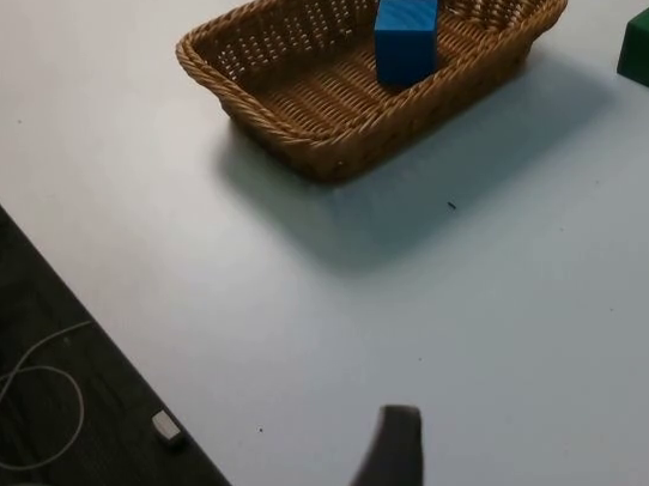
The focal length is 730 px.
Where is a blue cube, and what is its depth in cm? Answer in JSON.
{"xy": [407, 20], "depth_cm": 60.1}
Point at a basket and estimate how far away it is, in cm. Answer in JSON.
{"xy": [285, 61], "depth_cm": 65.6}
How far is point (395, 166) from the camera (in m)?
0.58
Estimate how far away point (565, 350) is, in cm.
45.9
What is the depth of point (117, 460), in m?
1.26
